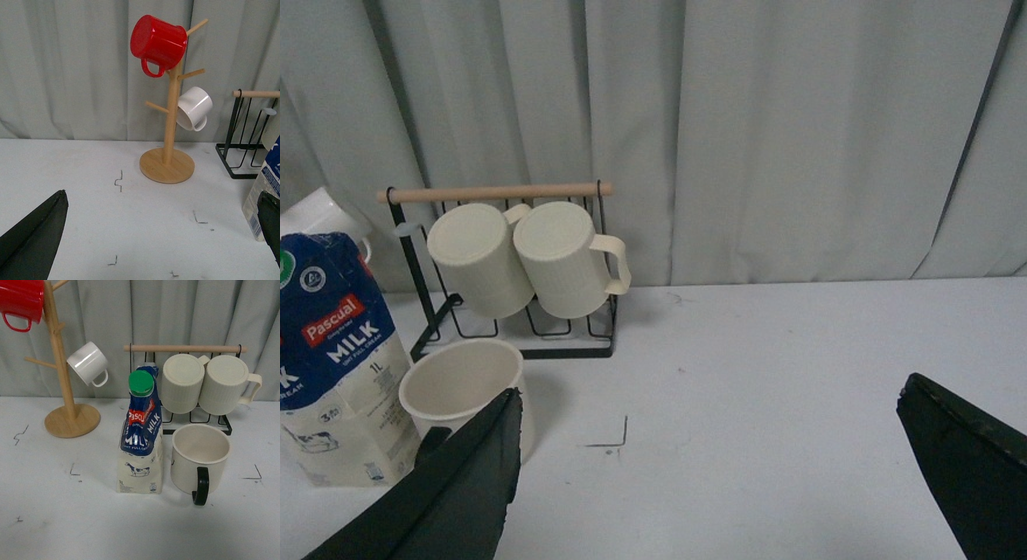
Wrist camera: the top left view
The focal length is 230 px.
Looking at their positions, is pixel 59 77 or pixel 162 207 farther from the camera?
pixel 59 77

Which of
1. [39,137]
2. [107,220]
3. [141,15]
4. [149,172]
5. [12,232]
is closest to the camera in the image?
[12,232]

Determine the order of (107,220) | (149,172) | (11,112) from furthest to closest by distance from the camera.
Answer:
(11,112)
(149,172)
(107,220)

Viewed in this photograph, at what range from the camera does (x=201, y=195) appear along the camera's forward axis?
18.31 inches

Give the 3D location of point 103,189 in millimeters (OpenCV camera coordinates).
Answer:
(-76, 101, 474)

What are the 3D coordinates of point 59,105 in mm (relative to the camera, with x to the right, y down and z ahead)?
(-193, -83, 558)

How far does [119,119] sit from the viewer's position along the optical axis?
58.6 cm

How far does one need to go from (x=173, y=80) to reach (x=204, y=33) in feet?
0.404

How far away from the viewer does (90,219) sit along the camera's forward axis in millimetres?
405

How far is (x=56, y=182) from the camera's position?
0.487 metres

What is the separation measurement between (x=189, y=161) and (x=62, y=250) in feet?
1.072

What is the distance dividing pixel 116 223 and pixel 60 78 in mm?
335

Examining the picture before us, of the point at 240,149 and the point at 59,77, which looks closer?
the point at 59,77

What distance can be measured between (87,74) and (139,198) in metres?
0.284

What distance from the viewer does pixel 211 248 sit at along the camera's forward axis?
36.3 centimetres

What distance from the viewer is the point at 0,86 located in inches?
20.90

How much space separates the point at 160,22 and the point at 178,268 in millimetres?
366

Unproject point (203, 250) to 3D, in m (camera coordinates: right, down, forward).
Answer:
(0.099, 0.173, 0.359)

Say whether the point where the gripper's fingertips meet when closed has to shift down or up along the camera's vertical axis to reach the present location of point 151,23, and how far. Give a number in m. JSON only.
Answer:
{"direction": "up", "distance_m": 0.194}

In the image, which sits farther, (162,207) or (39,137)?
(39,137)

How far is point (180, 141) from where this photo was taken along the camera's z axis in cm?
63.8

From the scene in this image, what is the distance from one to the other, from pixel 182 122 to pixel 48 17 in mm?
341

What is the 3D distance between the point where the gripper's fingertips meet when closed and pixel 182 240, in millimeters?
314

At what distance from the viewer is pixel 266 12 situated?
18.05 inches

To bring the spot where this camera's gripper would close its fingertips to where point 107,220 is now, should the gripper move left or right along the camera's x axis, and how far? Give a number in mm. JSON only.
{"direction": "left", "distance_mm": 64}

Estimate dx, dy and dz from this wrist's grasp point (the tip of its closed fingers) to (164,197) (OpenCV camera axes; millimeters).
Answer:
(41, 89, 357)

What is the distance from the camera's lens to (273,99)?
0.538 metres
